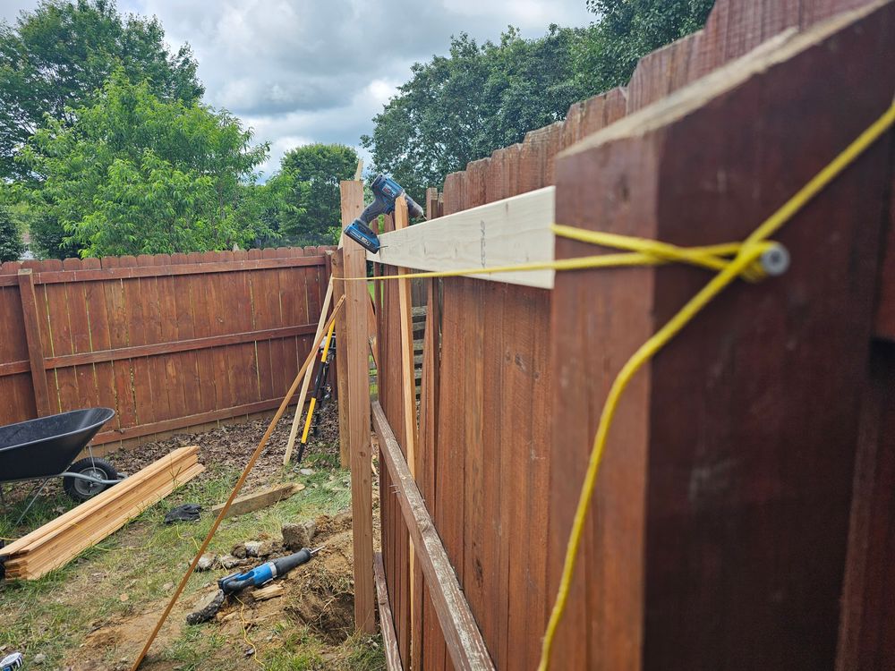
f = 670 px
The width across the new fence post at pixel [359, 409] works out to 0.08 m.
The length of the cordless drill at pixel [378, 208] is about 0.26 m.
The new fence post at pixel [359, 409] has a depth from the camera of 2.71 m.
The scene depth at the cordless drill at pixel [378, 208] is 2.41 m.
